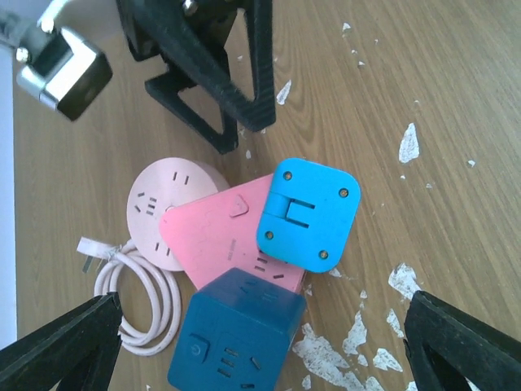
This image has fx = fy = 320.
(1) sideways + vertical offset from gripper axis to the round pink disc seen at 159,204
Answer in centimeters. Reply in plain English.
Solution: To center the round pink disc seen at 159,204 on the tool axis, the gripper moves 9.1 cm left and 5.6 cm down.
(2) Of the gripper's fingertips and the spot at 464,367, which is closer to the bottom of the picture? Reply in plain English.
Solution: The spot at 464,367 is nearer the bottom of the picture than the gripper's fingertips.
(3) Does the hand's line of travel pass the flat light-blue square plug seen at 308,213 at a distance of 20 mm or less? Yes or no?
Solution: no
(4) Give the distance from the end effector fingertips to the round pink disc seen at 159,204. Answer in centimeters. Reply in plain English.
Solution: The straight-line distance between the gripper tips and the round pink disc seen at 159,204 is 21.5 cm.
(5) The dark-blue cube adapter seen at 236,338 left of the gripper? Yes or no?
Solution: yes
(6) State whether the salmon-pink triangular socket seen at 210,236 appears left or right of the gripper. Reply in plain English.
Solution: Aligning the TCP with the salmon-pink triangular socket seen at 210,236 requires a shift to the left.
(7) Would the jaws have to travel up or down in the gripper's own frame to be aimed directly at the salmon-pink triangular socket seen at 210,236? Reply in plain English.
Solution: In the tool frame, pointing straight at the salmon-pink triangular socket seen at 210,236 requires the gripper to move down.
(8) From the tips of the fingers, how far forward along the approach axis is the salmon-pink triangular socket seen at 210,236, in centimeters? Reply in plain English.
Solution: Along the tool axis, the salmon-pink triangular socket seen at 210,236 sits beyond the tool tip by 13.0 cm.
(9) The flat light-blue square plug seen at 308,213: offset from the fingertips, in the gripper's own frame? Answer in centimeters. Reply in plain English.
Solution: The fingertips will meet the flat light-blue square plug seen at 308,213 after a gripper-frame move of 2.9 cm right, 2.2 cm down and 10.3 cm forward.
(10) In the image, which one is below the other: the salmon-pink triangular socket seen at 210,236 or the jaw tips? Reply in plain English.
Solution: In the image, the jaw tips are below the salmon-pink triangular socket seen at 210,236.
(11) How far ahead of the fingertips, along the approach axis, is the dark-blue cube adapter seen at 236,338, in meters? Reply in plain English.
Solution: The axial distance from the jaws to the dark-blue cube adapter seen at 236,338 is 0.049 m.
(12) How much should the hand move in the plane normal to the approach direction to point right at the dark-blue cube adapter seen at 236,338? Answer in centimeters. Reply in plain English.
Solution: To center the dark-blue cube adapter seen at 236,338 on the tool axis, the gripper moves 1.3 cm left and 6.8 cm down.
